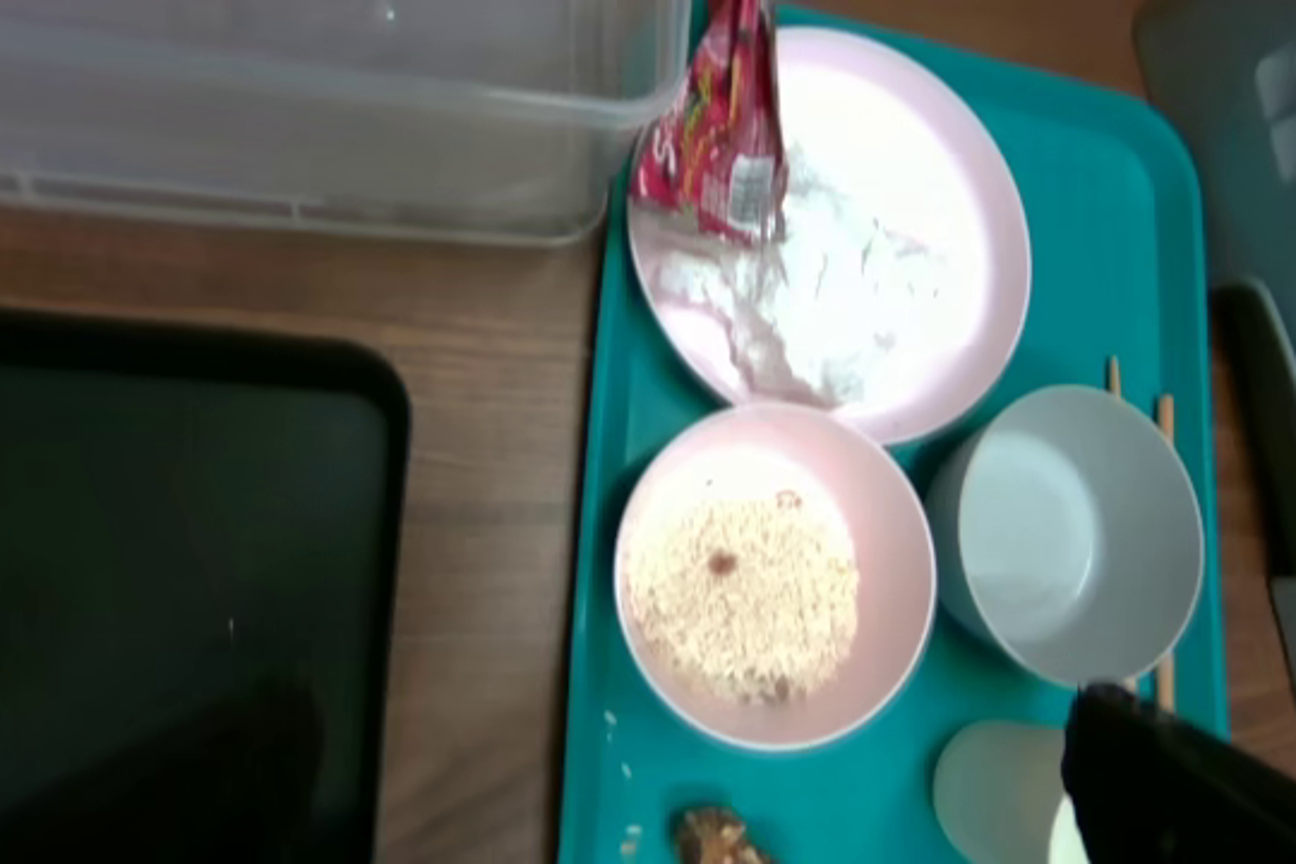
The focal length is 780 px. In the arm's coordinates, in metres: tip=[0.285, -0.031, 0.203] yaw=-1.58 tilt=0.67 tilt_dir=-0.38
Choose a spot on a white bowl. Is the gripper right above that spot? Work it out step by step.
White bowl: at (1064, 512)
Spot straight below the gripper: (537, 606)
Offset right in the picture ≈ 0.238 m
Offset up in the picture ≈ 0.041 m
Picture right, in the arm's axes = (cos(yaw), sin(yaw)) = (cos(-1.58), sin(-1.58)) = (-0.009, -1.000)
Picture up, in the arm's axes = (-sin(yaw), cos(yaw)) = (1.000, -0.009)
Move = offset right × picture right + offset up × picture up = 0.238 × (-0.009, -1.000) + 0.041 × (1.000, -0.009) = (0.039, -0.238) m
New position = tip + move = (0.285, -0.031) + (0.039, -0.238) = (0.324, -0.269) m
Distance to move = √(0.039² + (-0.238)²) = 0.241 m
Lined up (within 0.02 m)? 0.241 ≥ 0.02, so no
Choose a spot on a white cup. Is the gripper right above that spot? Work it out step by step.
White cup: at (1006, 814)
Spot straight below the gripper: (537, 606)
Offset right in the picture ≈ 0.167 m
Offset up in the picture ≈ -0.073 m
Picture right, in the arm's axes = (cos(yaw), sin(yaw)) = (cos(-1.58), sin(-1.58)) = (-0.009, -1.000)
Picture up, in the arm's axes = (-sin(yaw), cos(yaw)) = (1.000, -0.009)
Move = offset right × picture right + offset up × picture up = 0.167 × (-0.009, -1.000) + (-0.073) × (1.000, -0.009) = (-0.075, -0.166) m
New position = tip + move = (0.285, -0.031) + (-0.075, -0.166) = (0.210, -0.197) m
Distance to move = √((-0.075)² + (-0.166)²) = 0.182 m
Lined up (within 0.02 m)? 0.182 ≥ 0.02, so no
